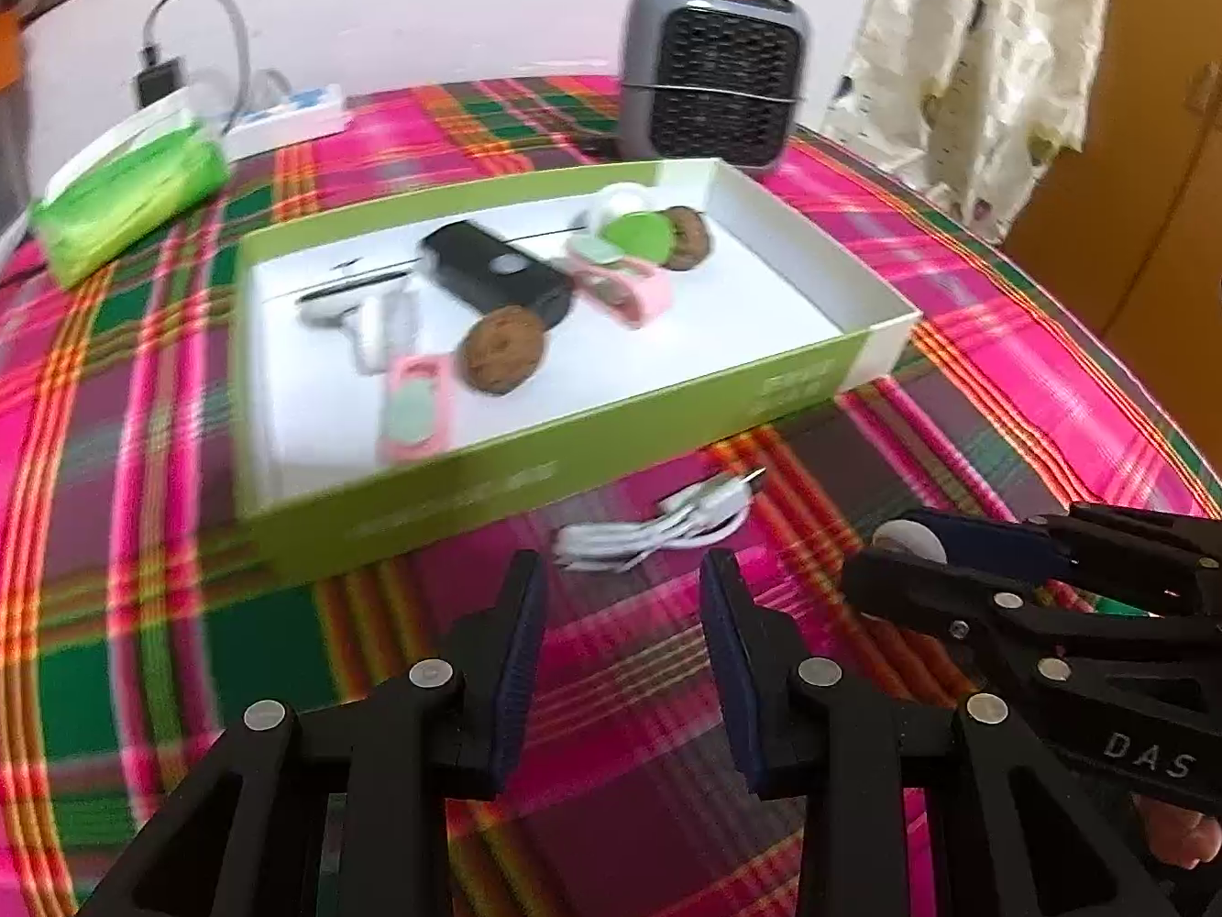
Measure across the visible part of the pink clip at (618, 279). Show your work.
Actual size ≈ 2.4 cm
Endpoints: (600, 306), (635, 257)
Size in pixels = √((635 − 600)² + (306 − 257)²) = 60 px
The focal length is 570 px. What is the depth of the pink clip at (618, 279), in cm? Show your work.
Distance = focal length × actual size / size in pixels = 570 × 2.4 / 60 = 22.8 cm
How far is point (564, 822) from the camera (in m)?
0.105
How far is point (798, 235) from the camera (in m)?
0.249
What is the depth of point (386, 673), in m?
0.123
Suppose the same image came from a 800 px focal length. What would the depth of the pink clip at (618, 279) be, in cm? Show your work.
Distance = focal length × actual size / size in pixels = 800 × 2.4 / 60 = 32.0 cm
